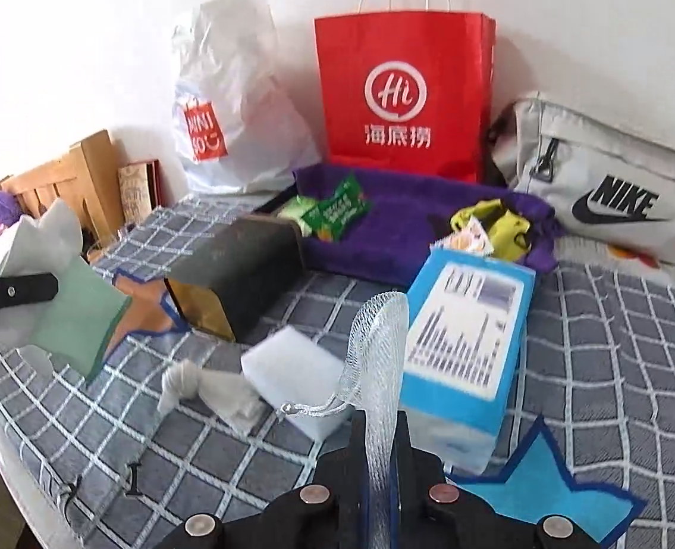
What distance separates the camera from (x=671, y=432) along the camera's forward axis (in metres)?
0.176

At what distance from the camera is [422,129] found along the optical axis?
1.516 ft

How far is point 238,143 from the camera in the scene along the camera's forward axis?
1.648ft

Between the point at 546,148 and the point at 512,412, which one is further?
the point at 546,148

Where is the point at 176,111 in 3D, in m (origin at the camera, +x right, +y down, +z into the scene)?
(-0.276, -0.282, 0.536)

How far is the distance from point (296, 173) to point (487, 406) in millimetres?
435

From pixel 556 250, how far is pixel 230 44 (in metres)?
0.510

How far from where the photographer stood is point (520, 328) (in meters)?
0.220

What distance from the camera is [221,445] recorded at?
9.17 inches

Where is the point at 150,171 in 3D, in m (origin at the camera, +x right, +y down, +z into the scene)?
(-0.496, -0.286, 0.858)

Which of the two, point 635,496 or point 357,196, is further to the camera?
point 357,196

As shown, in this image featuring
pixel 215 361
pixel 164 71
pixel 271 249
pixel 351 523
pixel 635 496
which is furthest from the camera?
pixel 164 71

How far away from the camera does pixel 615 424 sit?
190mm

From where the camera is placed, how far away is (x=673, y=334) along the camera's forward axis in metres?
0.259

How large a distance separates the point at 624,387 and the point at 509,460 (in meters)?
0.119

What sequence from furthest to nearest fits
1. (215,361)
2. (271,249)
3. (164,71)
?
(164,71) > (271,249) > (215,361)

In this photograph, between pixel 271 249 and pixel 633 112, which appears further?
pixel 633 112

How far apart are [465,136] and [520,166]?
0.084 m

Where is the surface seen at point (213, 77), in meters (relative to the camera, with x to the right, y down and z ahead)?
(-0.182, -0.285, 0.450)

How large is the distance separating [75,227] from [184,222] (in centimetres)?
33.4

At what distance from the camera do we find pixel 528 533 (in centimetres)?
5.7

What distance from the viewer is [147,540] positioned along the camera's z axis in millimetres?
172

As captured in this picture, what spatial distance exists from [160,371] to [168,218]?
33.5 cm
